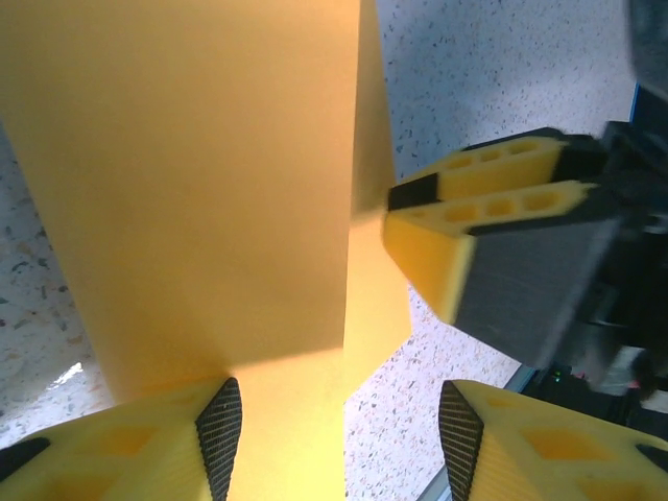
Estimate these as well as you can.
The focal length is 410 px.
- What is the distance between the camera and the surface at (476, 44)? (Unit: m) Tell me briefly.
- The surface at (476, 44) sits 0.202 m from the camera.
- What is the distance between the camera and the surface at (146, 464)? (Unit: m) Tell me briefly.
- The surface at (146, 464) sits 0.056 m from the camera.
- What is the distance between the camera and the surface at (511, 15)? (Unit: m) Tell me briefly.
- The surface at (511, 15) sits 0.224 m from the camera.
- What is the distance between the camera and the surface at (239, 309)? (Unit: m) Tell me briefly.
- The surface at (239, 309) sits 0.093 m from the camera.
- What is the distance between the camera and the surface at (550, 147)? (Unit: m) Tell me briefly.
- The surface at (550, 147) sits 0.144 m from the camera.
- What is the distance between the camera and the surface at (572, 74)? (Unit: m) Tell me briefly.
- The surface at (572, 74) sits 0.315 m from the camera.
